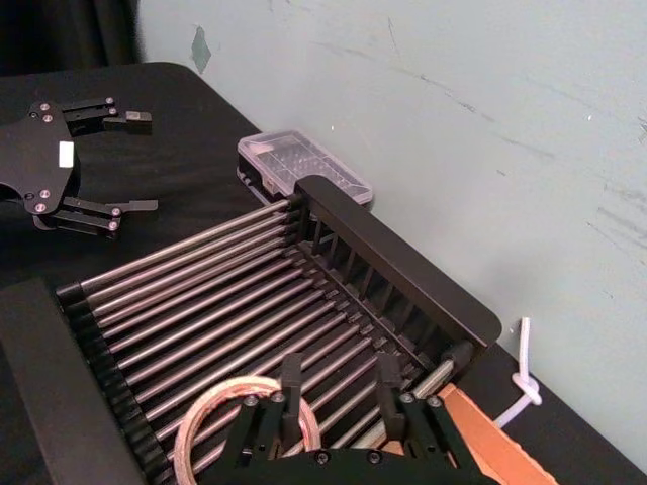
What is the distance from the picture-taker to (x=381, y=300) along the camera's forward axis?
34.5 cm

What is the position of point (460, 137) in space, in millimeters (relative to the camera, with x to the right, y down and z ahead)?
(114, -94, 336)

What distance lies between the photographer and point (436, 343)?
310mm

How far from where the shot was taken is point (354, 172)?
0.455 meters

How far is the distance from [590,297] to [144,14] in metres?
0.862

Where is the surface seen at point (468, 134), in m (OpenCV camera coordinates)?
(0.118, -0.094, 0.329)

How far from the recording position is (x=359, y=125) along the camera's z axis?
42.2cm

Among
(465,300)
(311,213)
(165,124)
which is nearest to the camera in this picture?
(465,300)

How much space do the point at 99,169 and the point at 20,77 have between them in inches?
11.36

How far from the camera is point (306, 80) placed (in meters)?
0.462

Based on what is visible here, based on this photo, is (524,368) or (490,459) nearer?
(490,459)

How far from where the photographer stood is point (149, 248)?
0.398m

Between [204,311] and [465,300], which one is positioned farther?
[204,311]

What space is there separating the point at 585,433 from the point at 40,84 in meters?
0.807

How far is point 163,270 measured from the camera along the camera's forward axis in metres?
0.306

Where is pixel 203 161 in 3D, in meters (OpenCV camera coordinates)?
(-0.158, -0.113, 0.513)

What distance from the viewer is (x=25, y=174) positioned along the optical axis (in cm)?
26.3

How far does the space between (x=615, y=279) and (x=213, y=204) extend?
385mm

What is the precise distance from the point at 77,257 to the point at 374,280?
11.11 inches

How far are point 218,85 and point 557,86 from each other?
0.518 metres

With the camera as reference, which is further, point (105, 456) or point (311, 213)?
point (311, 213)

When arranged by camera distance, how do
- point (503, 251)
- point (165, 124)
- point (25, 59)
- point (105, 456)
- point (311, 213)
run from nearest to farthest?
point (105, 456) < point (503, 251) < point (311, 213) < point (165, 124) < point (25, 59)

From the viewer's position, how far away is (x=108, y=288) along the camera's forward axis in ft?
0.929
